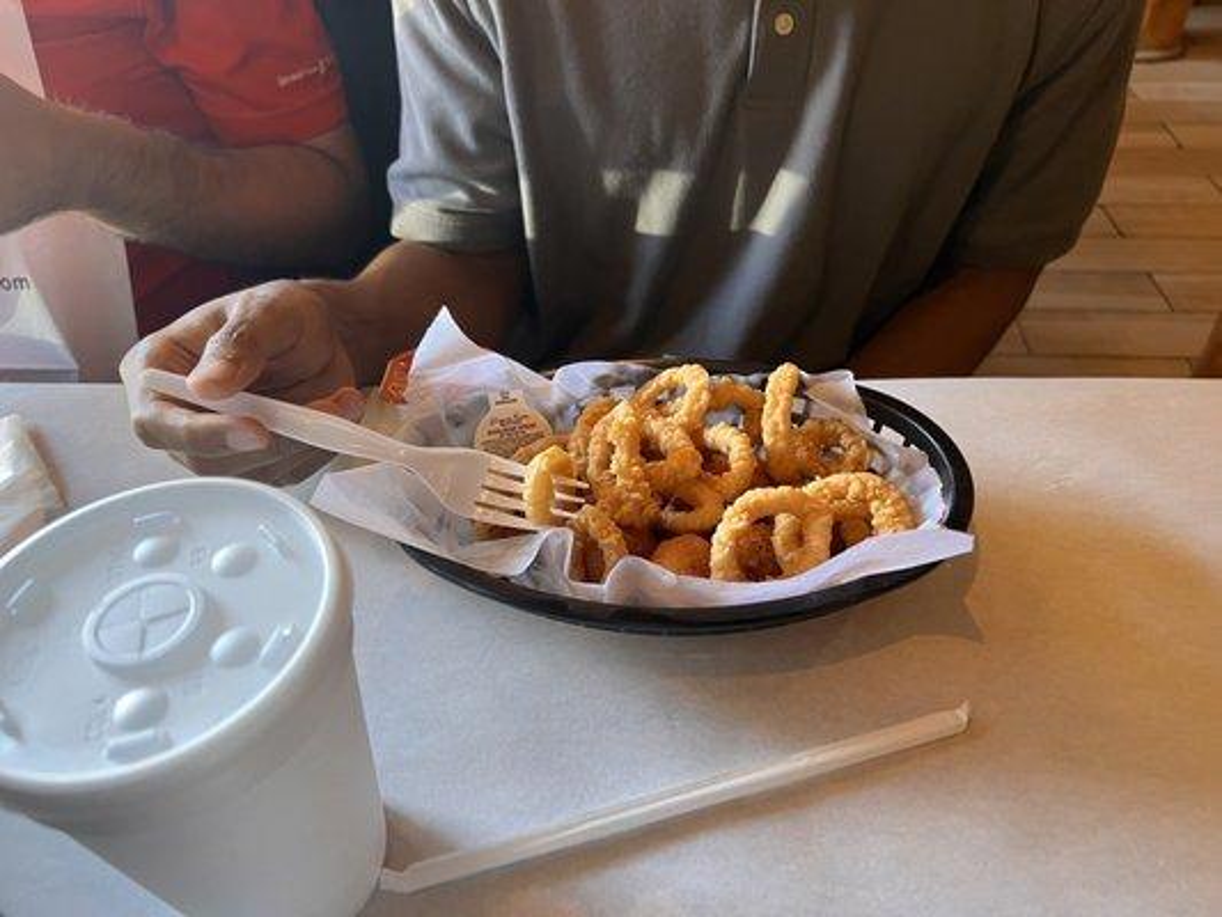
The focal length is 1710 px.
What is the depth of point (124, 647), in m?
0.469
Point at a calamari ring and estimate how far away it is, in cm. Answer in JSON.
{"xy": [792, 533], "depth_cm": 63.8}
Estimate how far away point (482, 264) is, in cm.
93.2
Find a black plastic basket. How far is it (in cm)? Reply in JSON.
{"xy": [753, 613], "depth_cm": 59.9}
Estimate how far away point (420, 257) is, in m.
0.899
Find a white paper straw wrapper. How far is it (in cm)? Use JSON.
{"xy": [679, 803], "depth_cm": 57.1}
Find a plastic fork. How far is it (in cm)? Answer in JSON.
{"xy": [432, 466], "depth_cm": 67.0}
